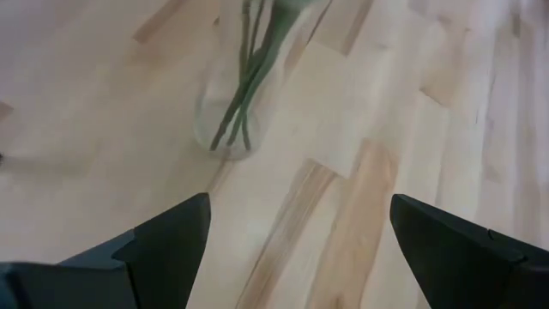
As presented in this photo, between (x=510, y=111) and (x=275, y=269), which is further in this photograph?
(x=510, y=111)

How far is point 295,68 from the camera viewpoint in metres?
0.303

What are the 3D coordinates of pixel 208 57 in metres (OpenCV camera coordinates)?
(-0.067, -0.097, 0.272)

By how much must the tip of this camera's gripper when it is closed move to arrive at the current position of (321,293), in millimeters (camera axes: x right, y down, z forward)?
(24, 87, 106)

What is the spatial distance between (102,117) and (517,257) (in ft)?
0.826

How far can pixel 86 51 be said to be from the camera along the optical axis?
23.4 centimetres

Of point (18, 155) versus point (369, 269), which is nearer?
point (18, 155)

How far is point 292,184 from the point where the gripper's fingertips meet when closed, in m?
0.136

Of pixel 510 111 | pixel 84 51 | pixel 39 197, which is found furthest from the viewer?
pixel 510 111

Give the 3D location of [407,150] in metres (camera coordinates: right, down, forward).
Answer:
(0.144, -0.007, 0.306)

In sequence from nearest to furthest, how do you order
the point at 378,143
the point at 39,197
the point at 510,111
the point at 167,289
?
the point at 167,289 < the point at 39,197 < the point at 378,143 < the point at 510,111

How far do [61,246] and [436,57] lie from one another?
1.569 ft

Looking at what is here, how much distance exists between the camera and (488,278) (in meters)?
0.064

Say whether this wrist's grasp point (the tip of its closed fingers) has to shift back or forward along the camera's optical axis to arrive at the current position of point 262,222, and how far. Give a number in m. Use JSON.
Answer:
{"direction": "forward", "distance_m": 0.113}

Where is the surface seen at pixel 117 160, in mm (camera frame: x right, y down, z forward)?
(-120, 2, 208)

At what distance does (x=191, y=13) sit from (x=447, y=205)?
33.7 centimetres

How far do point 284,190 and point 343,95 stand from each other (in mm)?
137

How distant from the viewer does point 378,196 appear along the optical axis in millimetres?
270

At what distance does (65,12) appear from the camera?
0.243m

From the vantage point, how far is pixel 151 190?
0.206 m

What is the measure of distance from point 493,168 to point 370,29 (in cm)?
23.8

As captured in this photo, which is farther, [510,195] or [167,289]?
[510,195]

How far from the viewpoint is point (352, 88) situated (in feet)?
1.045

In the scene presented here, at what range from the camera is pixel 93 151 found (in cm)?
20.4

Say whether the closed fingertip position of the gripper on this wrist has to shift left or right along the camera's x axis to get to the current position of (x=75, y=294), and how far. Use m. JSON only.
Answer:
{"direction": "left", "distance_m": 0.042}

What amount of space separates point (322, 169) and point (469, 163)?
0.201 meters

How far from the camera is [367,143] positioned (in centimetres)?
29.2
